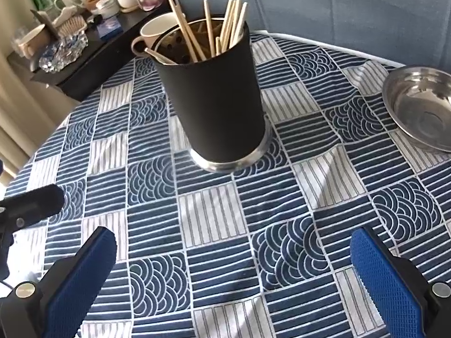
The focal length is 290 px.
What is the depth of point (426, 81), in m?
0.364
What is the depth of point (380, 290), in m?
0.078
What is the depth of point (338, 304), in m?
0.243
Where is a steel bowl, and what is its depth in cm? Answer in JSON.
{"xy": [431, 104], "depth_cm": 36.0}
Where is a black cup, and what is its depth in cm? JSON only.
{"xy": [215, 96], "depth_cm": 29.1}
